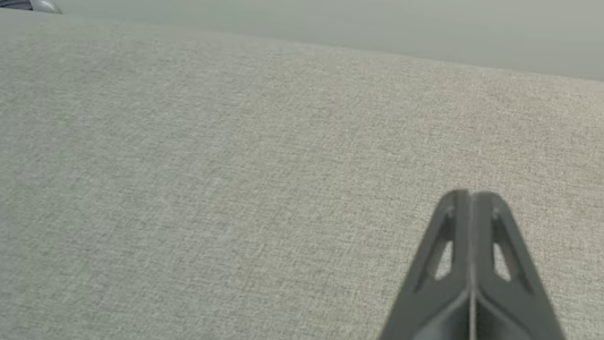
For the log: distance between the point at (369, 33) and the point at (230, 73)? (Unit: centimeters) No need to be exact.
31
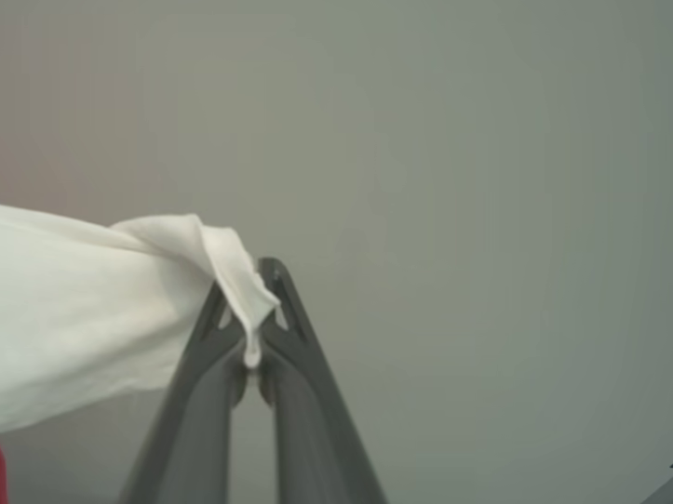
For the log: distance between the point at (20, 486) and the point at (392, 118)? (Unit: centimeters) No need to be exact.
42
